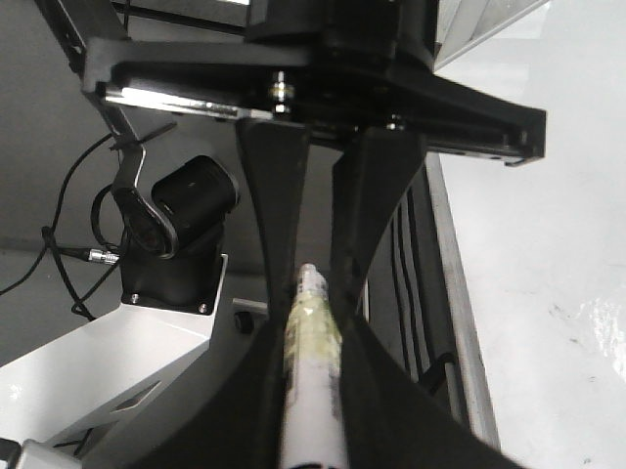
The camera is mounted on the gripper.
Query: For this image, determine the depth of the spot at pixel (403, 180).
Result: 15.0 centimeters
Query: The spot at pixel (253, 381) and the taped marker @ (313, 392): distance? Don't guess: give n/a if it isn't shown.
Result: 1.1 centimeters
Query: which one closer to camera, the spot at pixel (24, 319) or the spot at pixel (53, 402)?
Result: the spot at pixel (53, 402)
